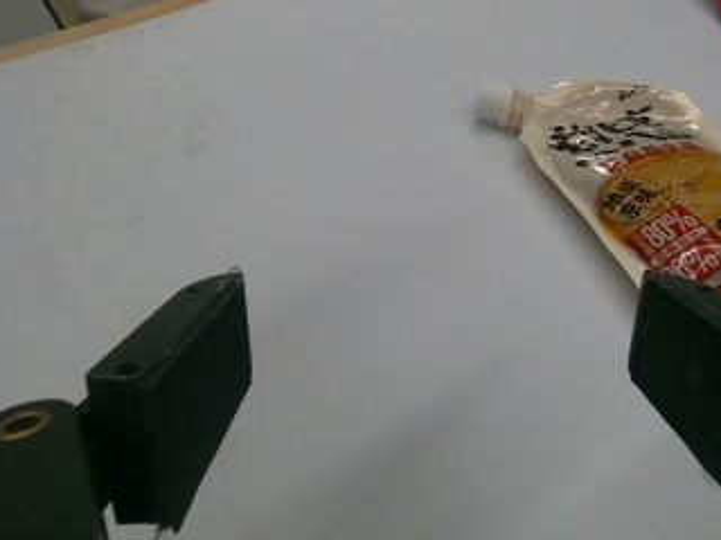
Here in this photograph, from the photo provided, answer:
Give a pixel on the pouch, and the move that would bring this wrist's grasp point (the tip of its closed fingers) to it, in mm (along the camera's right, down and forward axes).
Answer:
[663,203], offset (98, -32, 64)

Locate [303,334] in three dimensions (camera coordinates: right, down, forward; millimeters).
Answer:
(-21, 24, 184)

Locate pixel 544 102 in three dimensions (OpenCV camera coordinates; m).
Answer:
(0.093, -0.085, 0.242)

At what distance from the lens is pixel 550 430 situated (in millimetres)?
150

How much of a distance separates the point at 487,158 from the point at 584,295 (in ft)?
0.286

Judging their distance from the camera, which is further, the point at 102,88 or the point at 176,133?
the point at 102,88

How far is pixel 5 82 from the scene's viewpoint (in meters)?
0.336

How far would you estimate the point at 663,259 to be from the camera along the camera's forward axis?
6.58 inches

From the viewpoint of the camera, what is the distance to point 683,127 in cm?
22.2

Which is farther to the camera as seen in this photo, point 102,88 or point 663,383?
point 102,88

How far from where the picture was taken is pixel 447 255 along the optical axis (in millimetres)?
199

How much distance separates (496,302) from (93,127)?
0.825ft

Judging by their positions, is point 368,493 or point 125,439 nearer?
point 125,439

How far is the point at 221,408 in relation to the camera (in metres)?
0.088

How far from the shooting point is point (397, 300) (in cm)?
18.8

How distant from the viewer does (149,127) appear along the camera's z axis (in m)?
0.284

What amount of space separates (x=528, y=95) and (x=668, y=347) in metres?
0.187

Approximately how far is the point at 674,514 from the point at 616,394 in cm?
3.6
